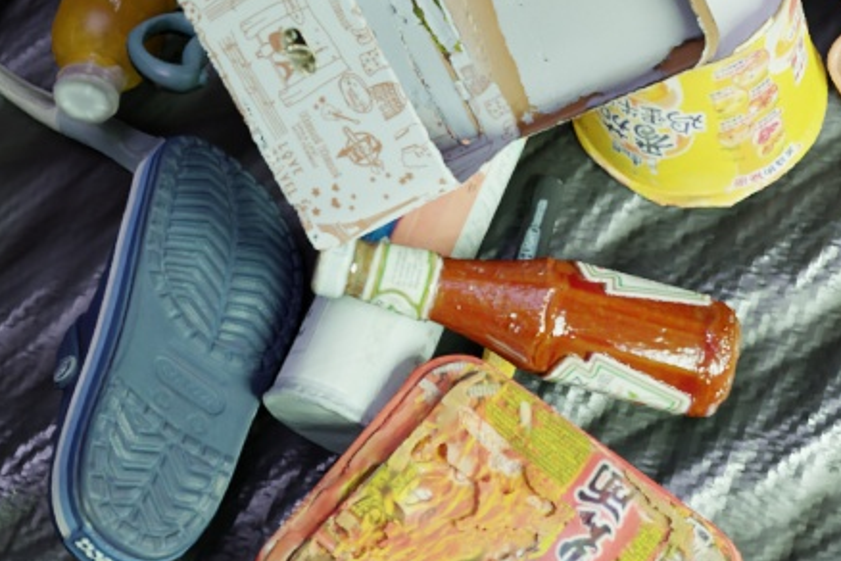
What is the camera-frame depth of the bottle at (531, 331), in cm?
85.6
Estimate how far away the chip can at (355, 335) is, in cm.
92.4
